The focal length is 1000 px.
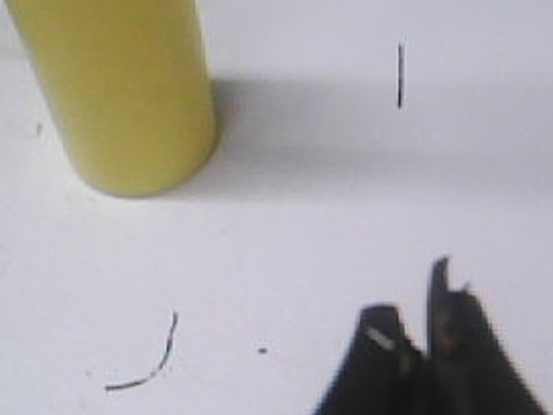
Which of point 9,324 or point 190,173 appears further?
point 190,173

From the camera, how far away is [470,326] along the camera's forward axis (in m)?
0.104

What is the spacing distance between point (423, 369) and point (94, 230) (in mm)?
328

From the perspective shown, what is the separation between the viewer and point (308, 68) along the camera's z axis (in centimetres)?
45.3

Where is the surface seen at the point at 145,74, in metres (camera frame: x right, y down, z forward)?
(-0.046, -0.047, 0.357)

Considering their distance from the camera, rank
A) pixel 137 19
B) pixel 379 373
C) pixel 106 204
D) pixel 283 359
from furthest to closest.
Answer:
pixel 106 204 → pixel 283 359 → pixel 137 19 → pixel 379 373

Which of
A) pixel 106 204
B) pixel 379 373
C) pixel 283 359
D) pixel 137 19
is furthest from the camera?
pixel 106 204

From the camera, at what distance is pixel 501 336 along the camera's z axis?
1.238 ft

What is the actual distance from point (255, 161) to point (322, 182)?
30 mm

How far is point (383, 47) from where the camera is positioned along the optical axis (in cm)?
45.8

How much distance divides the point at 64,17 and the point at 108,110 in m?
0.051

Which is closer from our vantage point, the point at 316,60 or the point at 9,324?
the point at 9,324

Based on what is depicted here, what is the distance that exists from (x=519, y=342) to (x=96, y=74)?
0.182m

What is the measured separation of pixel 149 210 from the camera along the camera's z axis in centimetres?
41.6

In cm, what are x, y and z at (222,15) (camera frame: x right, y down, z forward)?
(-2.6, -9.0, 47.3)

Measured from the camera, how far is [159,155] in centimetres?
40.0

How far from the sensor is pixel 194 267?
0.401 m

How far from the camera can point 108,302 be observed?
39.6 centimetres

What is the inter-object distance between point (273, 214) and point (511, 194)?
99 millimetres

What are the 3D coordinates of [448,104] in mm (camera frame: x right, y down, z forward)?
(76, -45, 438)

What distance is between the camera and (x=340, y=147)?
1.406 ft

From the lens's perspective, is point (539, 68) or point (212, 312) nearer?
point (212, 312)

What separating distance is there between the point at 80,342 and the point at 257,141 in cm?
10.9
